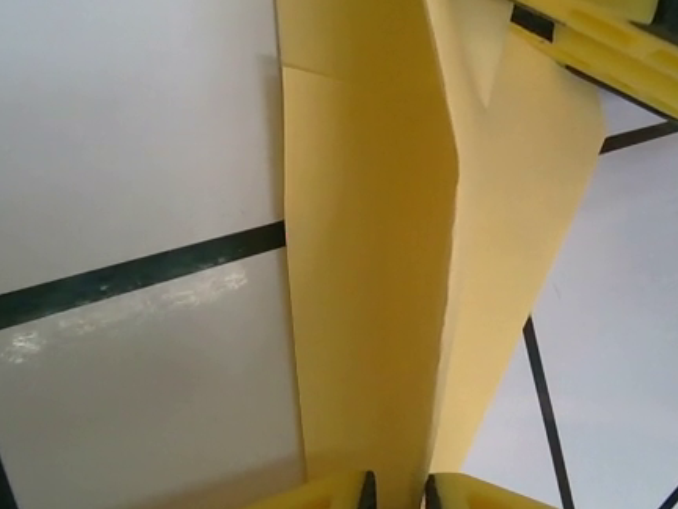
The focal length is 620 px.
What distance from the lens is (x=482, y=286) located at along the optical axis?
124mm

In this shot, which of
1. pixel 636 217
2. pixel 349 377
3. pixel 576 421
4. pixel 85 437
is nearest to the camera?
pixel 85 437

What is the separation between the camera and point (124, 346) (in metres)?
0.084

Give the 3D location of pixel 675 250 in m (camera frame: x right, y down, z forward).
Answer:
(0.100, -0.001, 0.175)

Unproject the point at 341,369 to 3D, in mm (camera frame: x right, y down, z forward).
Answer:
(1, 19, 100)

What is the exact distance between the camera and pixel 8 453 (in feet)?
0.246

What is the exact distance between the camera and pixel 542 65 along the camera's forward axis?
13.9 centimetres

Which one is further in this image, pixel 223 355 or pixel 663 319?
pixel 663 319

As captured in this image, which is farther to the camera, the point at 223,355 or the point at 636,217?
the point at 636,217

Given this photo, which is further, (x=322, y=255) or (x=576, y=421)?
(x=576, y=421)

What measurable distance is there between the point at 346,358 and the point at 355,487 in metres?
0.023

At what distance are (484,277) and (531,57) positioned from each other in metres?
0.052

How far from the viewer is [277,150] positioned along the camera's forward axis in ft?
0.327

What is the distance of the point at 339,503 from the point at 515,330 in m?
0.065

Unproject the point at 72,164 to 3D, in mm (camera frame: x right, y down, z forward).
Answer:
(-34, -11, 82)

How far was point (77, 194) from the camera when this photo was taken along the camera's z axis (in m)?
0.082

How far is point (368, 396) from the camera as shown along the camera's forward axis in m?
0.100

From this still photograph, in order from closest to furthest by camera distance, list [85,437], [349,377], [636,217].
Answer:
[85,437]
[349,377]
[636,217]

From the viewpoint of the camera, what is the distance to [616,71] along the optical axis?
12.0 cm

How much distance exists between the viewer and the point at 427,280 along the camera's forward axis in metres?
0.101

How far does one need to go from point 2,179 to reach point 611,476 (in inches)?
5.60

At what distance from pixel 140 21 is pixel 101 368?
4.7 cm

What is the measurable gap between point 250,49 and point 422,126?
0.099 feet
